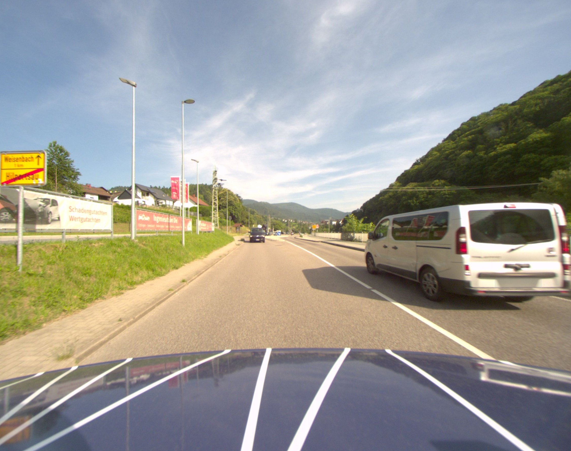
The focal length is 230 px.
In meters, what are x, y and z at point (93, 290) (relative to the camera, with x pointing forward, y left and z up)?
(4.92, 4.37, -1.47)

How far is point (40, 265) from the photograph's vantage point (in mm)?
4498

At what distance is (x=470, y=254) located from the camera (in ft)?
13.1

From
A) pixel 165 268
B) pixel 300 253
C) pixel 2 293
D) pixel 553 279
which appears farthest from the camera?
pixel 300 253

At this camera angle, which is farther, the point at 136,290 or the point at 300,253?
the point at 300,253

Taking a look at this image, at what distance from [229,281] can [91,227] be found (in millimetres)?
4552

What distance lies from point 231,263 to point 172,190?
2463cm

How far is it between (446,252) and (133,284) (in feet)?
24.7

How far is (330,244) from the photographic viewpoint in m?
26.5

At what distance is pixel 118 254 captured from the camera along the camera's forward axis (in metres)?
7.07

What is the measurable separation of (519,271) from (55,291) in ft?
25.2

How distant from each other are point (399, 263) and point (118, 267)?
7.76 metres

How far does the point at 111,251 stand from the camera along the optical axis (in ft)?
22.5

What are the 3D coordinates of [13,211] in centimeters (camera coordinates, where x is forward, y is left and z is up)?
(445, 568, 29)

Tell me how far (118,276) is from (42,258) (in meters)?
1.67

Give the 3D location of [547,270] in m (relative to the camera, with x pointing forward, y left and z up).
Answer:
(3.09, -3.20, -0.56)

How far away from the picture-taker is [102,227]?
7179 millimetres

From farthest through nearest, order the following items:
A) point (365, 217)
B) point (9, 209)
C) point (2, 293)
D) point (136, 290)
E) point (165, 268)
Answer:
point (365, 217) → point (165, 268) → point (136, 290) → point (9, 209) → point (2, 293)

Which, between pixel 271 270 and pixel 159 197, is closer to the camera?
pixel 271 270

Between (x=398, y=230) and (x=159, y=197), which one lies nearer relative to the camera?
(x=398, y=230)

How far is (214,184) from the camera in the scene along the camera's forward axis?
4596 centimetres

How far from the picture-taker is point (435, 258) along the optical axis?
4777mm

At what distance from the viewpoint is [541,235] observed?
10.0 ft
